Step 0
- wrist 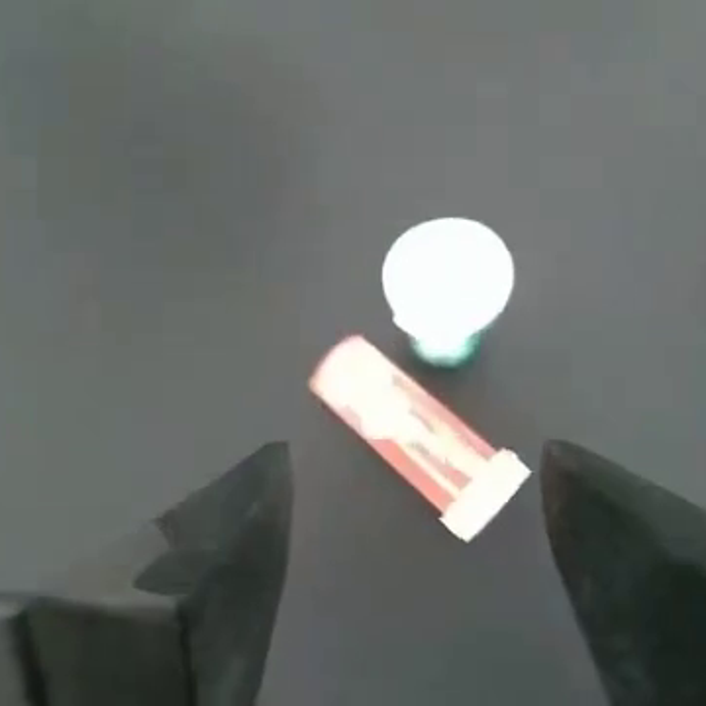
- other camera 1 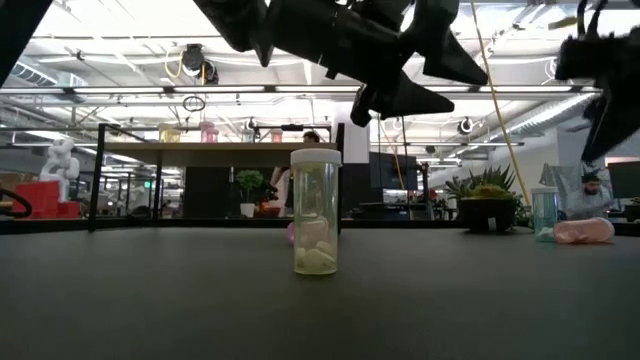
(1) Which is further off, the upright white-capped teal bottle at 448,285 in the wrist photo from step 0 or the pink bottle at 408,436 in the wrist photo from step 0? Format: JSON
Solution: {"answer": "pink bottle"}
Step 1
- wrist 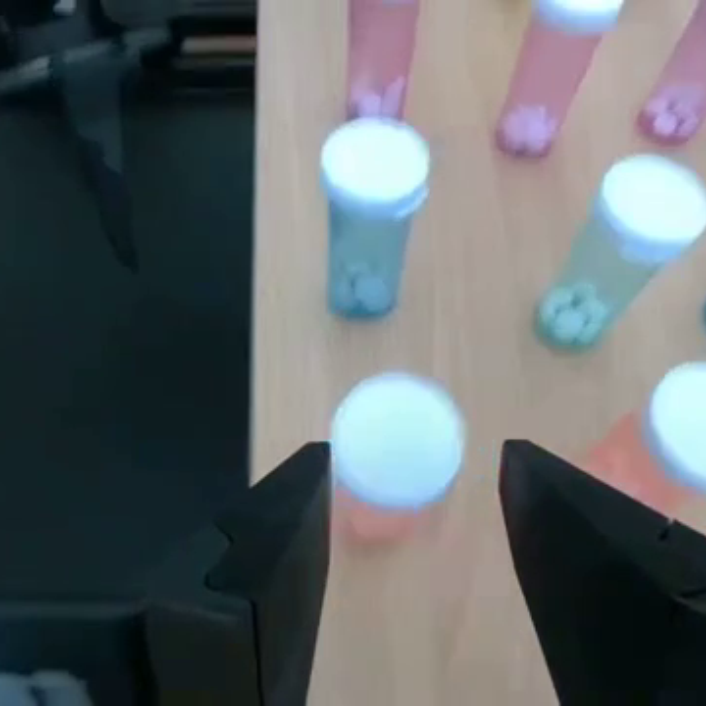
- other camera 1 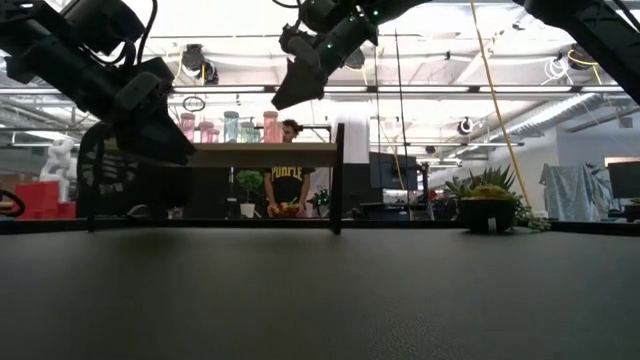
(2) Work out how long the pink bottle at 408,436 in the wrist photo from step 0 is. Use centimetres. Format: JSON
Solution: {"answer_cm": 6.8}
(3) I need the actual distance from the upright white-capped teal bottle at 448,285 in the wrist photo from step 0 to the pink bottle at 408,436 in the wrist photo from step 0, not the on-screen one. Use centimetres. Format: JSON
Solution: {"answer_cm": 5.6}
